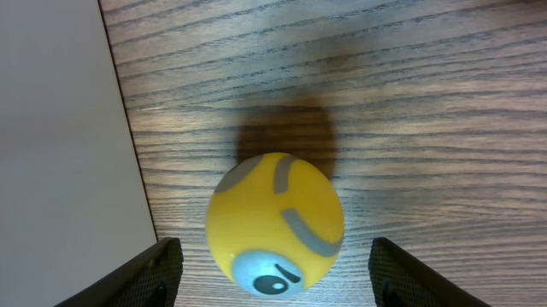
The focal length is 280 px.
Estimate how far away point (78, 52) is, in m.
0.116
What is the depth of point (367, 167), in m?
0.135
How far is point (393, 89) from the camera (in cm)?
12.0
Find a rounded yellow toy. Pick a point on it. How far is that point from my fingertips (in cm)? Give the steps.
Where the fingertips would meet: pixel (270, 254), depth ≈ 9.5 cm
Rounded yellow toy: pixel (276, 213), depth ≈ 9.4 cm
Forward = object depth - fingertip depth = 9.4 - 9.5 = -0.1 cm
Right of the fingertips ≈ 0.2 cm
Down from the fingertips ≈ -1.4 cm
Distance = √(forward² + right² + down²) = √((-0.1)² + 0.2² + (-1.4)²) = 1.4 cm
